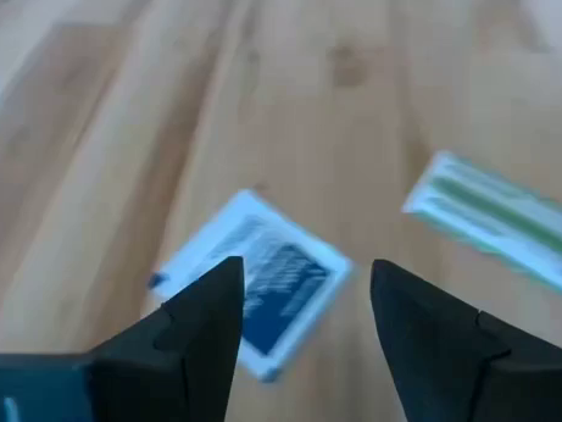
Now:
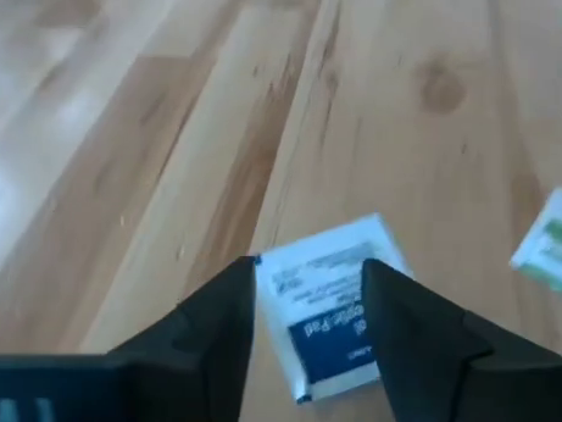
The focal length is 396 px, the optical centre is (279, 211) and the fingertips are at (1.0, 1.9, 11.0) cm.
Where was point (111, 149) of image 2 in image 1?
[26, 114]
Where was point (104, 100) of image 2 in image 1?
[15, 65]
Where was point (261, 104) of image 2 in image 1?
[183, 76]
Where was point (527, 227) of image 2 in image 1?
[414, 180]
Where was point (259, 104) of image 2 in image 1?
[180, 76]
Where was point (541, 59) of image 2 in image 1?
[430, 49]
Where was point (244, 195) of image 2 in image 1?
[166, 160]
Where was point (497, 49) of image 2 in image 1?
[395, 39]
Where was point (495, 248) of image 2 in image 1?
[390, 198]
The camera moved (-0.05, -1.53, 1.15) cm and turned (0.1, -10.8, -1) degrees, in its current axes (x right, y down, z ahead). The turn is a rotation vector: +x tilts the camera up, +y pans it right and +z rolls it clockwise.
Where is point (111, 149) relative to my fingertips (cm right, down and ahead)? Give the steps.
Match in image 1: (26, 114)
Lens distortion: small
With the camera's turn undone = (26, 114) rotated by (-0.1, 10.8, 1) degrees = (122, 120)
Shift in y = 120 - 149 = -29 px
Pixels from centre = 120 - 211 = -91 px
Depth = (focal length * move down - pixels from centre * move ahead) / shift = (396 * (-1.53) - (-91) * 1.15) / (-29) = (-605.88 - (-104.65)) / (-29) = -501.23 / (-29) = 17.3 cm
Right of the camera = (x - centre x) * depth / focal length = (111 - 279) * 17.3 / 396 = -7.3 cm
Down from the camera = (y - centre y) * depth / focal length = (149 - 211) * 17.3 / 396 = -2.7 cm
Offset = (right, down, depth) - fingertips = (-7.3, -2.7, 17.3) - (1.0, 1.9, 11.0) = (-8.3, -4.6, 6.3) cm
If I closed now, would that point be between the fingertips? no
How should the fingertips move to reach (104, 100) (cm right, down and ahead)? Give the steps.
Match in image 1: (15, 65)
Lens distortion: small
With the camera's turn undone = (15, 65) rotated by (-0.1, 10.8, 1) degrees = (114, 76)
Shift in y = 76 - 100 = -24 px
Pixels from centre = 76 - 211 = -135 px
Depth = (focal length * move down - pixels from centre * move ahead) / shift = (396 * (-1.53) - (-135) * 1.15) / (-24) = (-605.88 - (-155.25)) / (-24) = -450.63 / (-24) = 18.8 cm
Right of the camera = (x - centre x) * depth / focal length = (104 - 279) * 18.8 / 396 = -8.3 cm
Down from the camera = (y - centre y) * depth / focal length = (100 - 211) * 18.8 / 396 = -5.3 cm
Offset = (right, down, depth) - fingertips = (-8.3, -5.3, 18.8) - (1.0, 1.9, 11.0) = (-9.3, -7.2, 7.8) cm
If I closed now, would that point be between the fingertips? no
